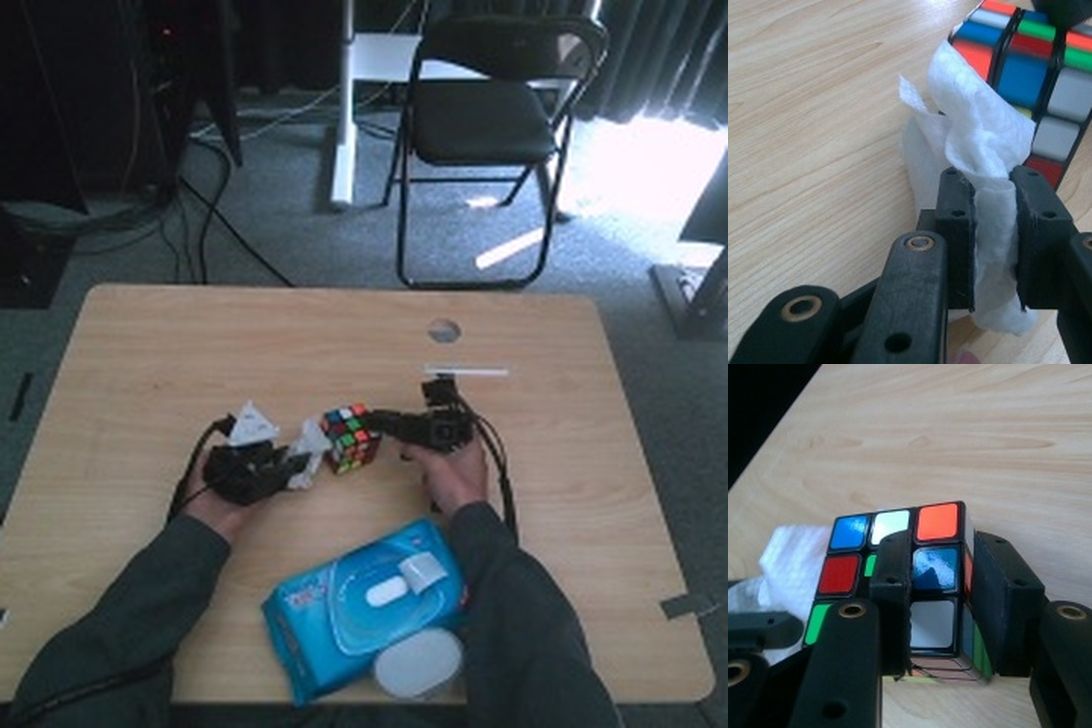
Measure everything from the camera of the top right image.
**Does the crumpled white wipe @ (978, 145) appear closer to the camera than the spot at (833, 43) in this picture?
(A) Yes
(B) No**
A

**When you look at this photo, can you tell me which of the two, the spot at (1062, 296) or the spot at (789, 16), is positioned farther away from the camera that took it?
(A) the spot at (1062, 296)
(B) the spot at (789, 16)**
B

**Tell me the distance from the viewpoint to the spot at (1036, 82).
(A) 35.2 centimeters
(B) 9.9 centimeters
(C) 18.7 centimeters
(D) 5.3 centimeters**
B

**Which is the more faraway one, the spot at (1000, 194) or the spot at (897, 178)?
(A) the spot at (1000, 194)
(B) the spot at (897, 178)**
B

**Range to the spot at (928, 261)?
(A) 12.8 centimeters
(B) 6.5 centimeters**
B

